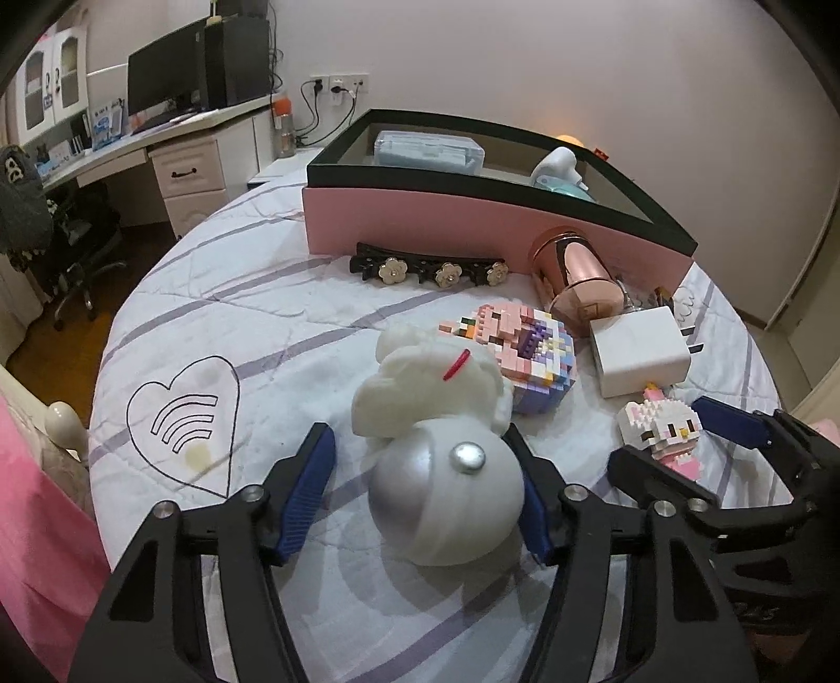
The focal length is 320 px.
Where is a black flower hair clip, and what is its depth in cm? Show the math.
Location: (430, 268)
Edges: (349, 260), (503, 278)
Apparent size = sqrt((503 - 349)**2 + (278 - 260)**2) = 155 px
Real size ~ 9.1 cm
Depth = focal length * real size / apparent size = 320 * 9.1 / 155 = 18.8 cm
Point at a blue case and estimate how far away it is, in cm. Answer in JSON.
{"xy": [425, 149], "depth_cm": 22.6}
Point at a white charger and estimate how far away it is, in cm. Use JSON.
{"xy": [635, 358], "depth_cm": 12.8}
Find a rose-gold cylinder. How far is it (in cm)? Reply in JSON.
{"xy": [577, 279], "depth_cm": 14.7}
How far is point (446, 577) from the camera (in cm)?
8.5
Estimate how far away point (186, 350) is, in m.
0.132
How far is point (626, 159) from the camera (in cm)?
108.0
